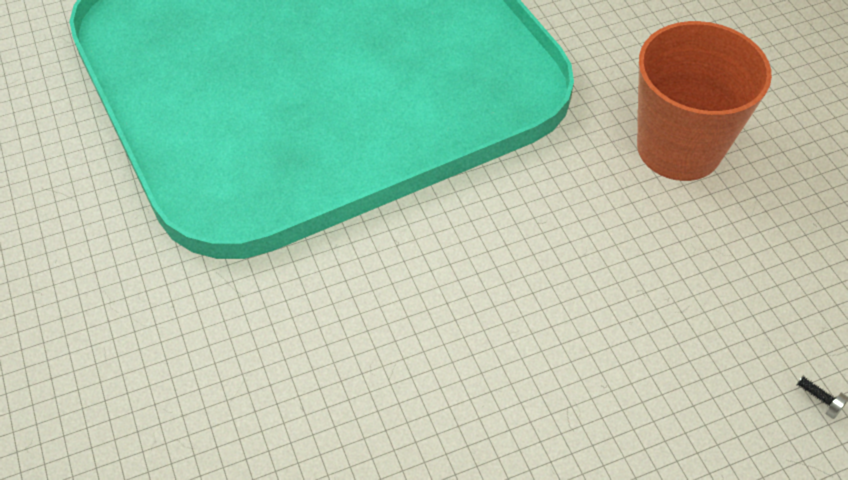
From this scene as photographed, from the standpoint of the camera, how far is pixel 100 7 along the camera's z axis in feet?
2.52

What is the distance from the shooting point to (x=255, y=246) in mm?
632

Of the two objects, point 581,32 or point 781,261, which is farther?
point 581,32

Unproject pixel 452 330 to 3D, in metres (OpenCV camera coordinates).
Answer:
(0.017, 0.054, 0.609)

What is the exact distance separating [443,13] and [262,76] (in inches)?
5.73

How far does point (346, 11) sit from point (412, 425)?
0.34 metres

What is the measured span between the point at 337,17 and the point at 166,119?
15.3 cm

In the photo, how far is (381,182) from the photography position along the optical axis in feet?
2.20

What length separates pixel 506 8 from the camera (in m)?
0.77

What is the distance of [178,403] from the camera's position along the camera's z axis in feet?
1.90

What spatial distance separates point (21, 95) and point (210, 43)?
0.450 ft

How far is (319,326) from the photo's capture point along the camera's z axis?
61.0 centimetres

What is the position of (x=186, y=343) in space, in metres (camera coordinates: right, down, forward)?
(-0.140, 0.061, 0.603)

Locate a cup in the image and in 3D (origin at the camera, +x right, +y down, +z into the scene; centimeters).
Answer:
(699, 82), at (18.4, -10.5, 68.1)

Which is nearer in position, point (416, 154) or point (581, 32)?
point (416, 154)

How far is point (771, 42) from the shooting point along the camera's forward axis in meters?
0.75

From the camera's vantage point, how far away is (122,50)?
0.74 metres

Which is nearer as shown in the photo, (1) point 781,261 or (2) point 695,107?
(1) point 781,261
